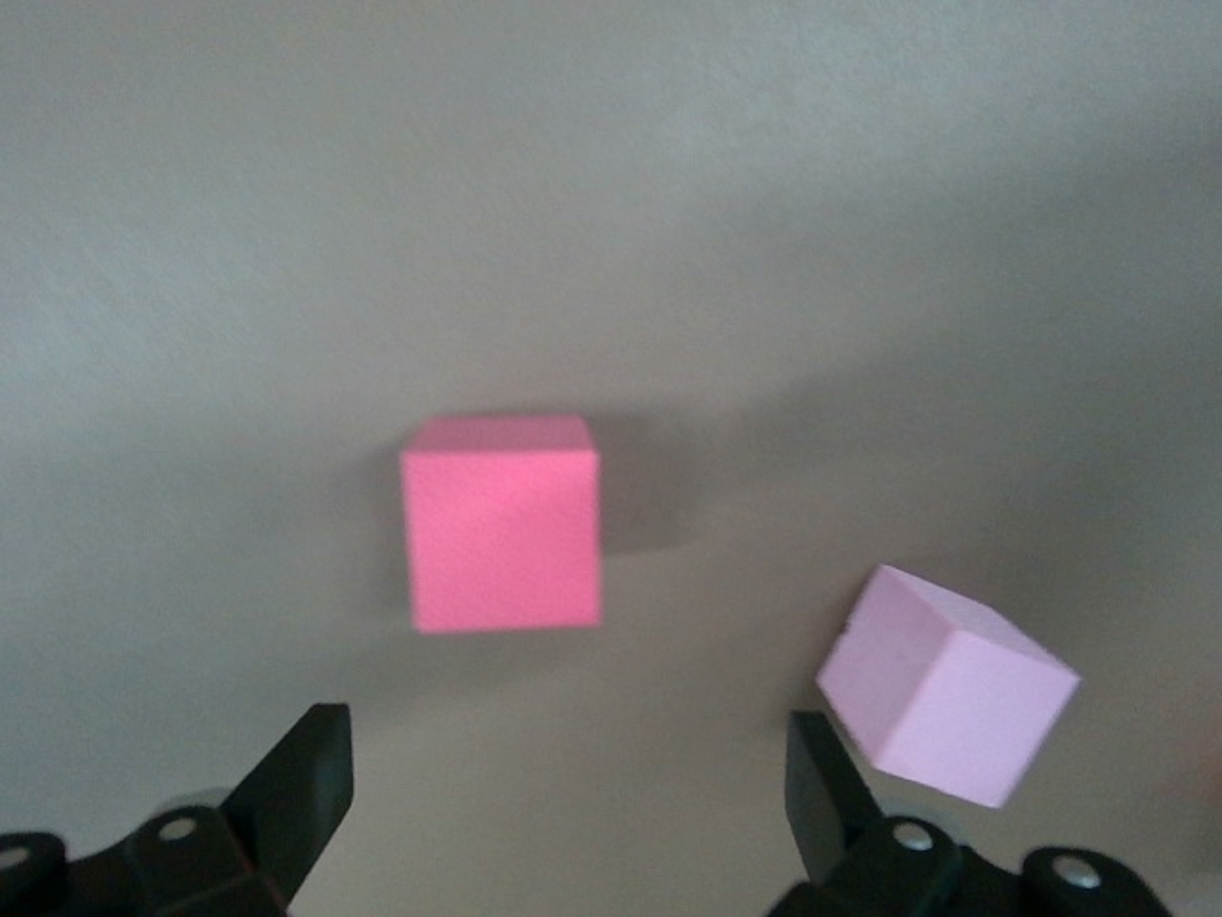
Measured side to side, is the red block seen at 503,522 larger than 8.4 centimeters? Return a boolean.
false
How far are the red block seen at 503,522 and the pink block seen at 946,686 from each other? [centimeters] Reply in plain English.
I'd say 16.7 centimeters.
If I'm looking through this camera, how far away is the pink block seen at 946,686? [centimeters] Reply in plain English.
Somewhere near 26.1 centimeters.
